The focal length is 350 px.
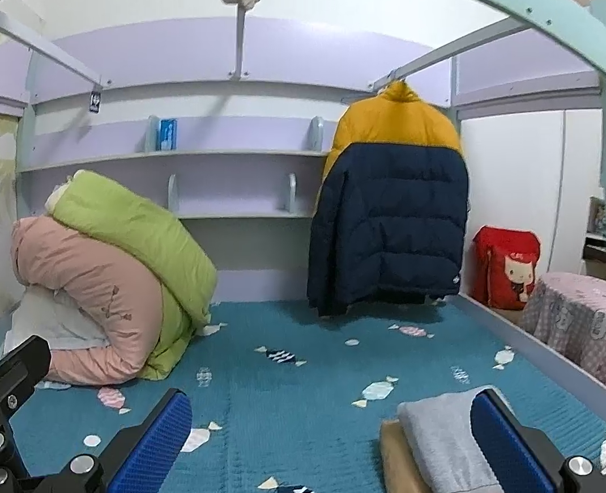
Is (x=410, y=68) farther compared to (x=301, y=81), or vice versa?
(x=301, y=81)

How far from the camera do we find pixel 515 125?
157.1cm

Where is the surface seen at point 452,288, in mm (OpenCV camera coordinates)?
(536, 141, 1175)

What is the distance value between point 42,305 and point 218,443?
636mm

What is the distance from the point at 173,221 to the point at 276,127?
0.554 meters

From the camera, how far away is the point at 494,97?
3.600ft

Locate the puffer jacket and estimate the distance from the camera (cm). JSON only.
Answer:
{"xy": [388, 208], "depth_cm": 115.7}

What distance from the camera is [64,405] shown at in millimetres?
679

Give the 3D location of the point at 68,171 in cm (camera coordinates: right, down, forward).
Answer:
(-96.6, -34.5, 118.8)

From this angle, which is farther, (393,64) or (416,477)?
(393,64)

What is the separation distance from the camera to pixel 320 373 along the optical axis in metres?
0.931

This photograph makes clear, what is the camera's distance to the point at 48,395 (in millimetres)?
703

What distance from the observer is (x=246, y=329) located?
1.201m

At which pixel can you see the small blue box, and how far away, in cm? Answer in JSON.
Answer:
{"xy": [167, 134], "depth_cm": 120.4}

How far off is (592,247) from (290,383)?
6.018 feet

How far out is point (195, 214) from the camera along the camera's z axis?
1.252m

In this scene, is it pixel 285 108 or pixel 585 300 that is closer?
pixel 585 300

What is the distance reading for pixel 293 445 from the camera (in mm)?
643

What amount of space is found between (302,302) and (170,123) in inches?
35.41
